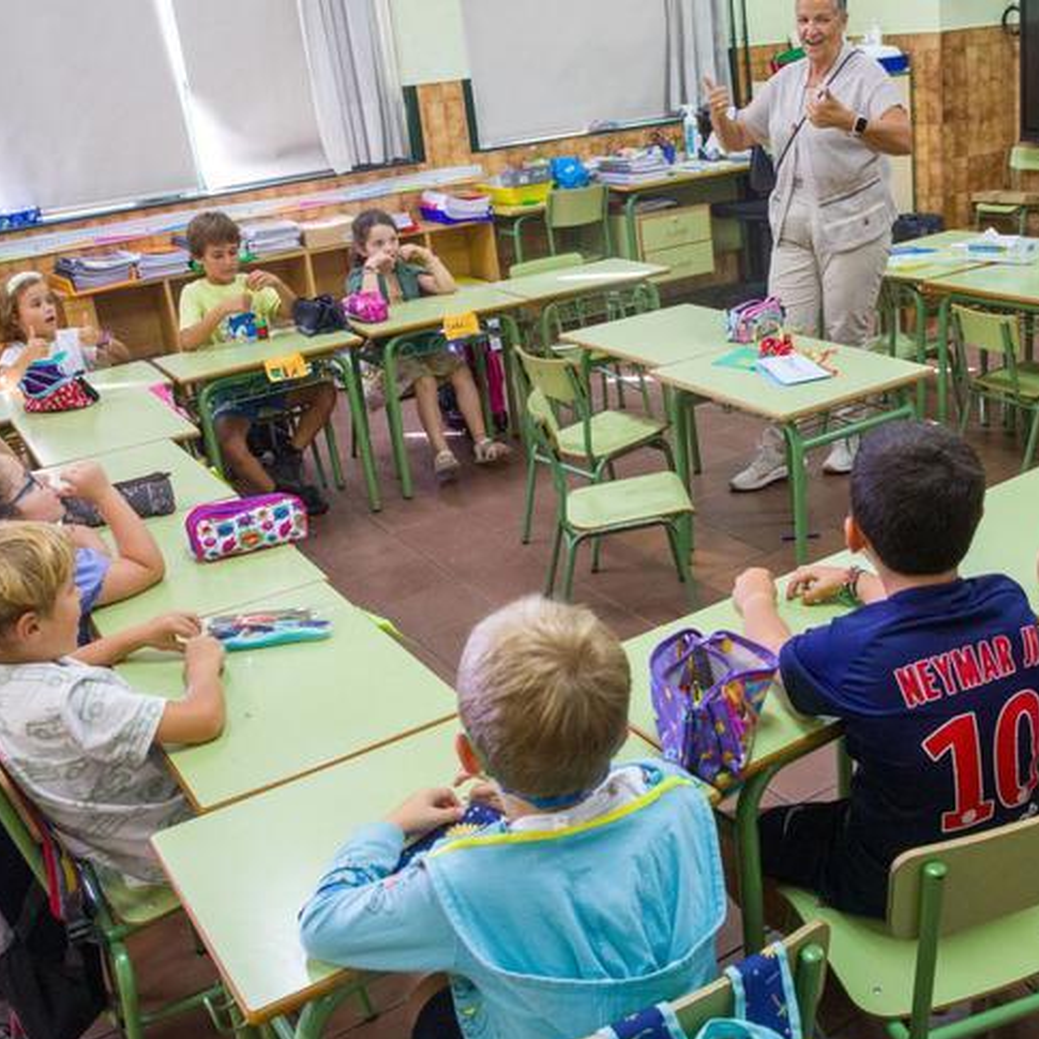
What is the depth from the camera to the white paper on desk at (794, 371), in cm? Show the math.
Opposite edges: (756, 363), (832, 375)
Actual size parallel to the image plane ≈ 23.2 cm
Size in the image = √((832 - 756)² + (375 - 363)²) = 77 px
Focal length ≈ 1290 px
Depth = focal length · actual size / size in the image = 1290 · 23.2 / 77 = 388.7 cm
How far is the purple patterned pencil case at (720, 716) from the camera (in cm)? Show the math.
Opposite edges: (715, 630), (715, 786)
Actual size parallel to the image plane ≈ 23.4 cm
Size in the image = 786 - 630 = 156 px
Depth = focal length · actual size / size in the image = 1290 · 23.4 / 156 = 193.5 cm
